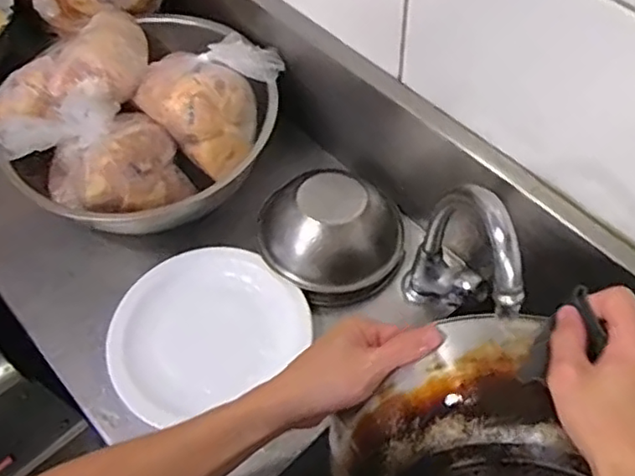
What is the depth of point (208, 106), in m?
0.659
